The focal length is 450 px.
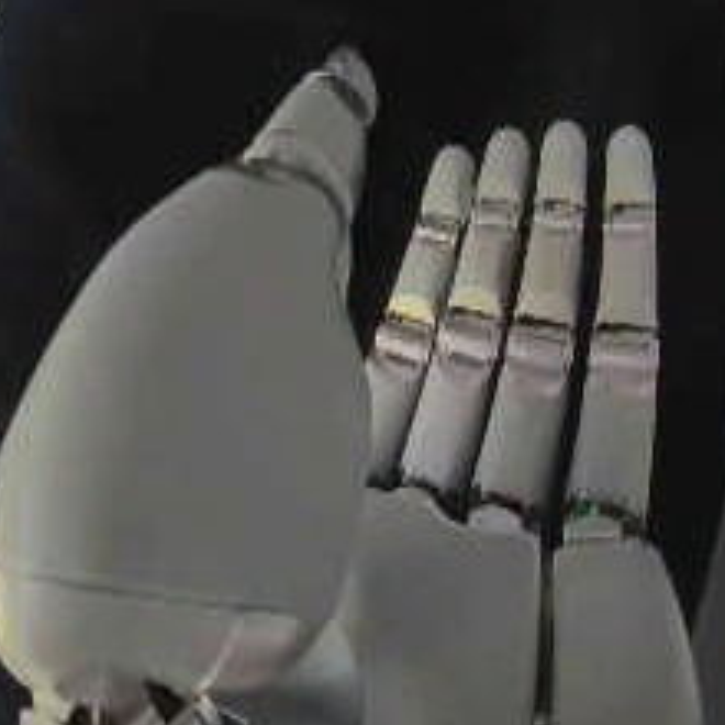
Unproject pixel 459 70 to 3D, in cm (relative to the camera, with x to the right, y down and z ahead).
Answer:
(14.4, -31.7, 55.8)

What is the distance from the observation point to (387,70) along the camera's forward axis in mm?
583

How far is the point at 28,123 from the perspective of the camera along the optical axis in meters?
0.705

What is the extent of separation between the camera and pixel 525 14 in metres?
0.543

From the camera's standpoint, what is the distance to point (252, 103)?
0.617 meters

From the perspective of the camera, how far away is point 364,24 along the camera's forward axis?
1.939 feet

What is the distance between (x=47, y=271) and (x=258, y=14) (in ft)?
1.758

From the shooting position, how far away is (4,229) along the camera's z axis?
2.305 feet

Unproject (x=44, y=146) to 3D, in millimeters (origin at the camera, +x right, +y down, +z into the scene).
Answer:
(-633, -317, 691)

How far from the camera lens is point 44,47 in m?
0.706

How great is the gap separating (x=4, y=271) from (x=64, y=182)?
20.6 cm

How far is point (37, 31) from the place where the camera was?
2.346 feet

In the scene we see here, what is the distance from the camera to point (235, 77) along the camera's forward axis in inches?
24.54

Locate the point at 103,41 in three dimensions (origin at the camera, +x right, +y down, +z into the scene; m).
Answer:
(-0.508, -0.488, 0.674)
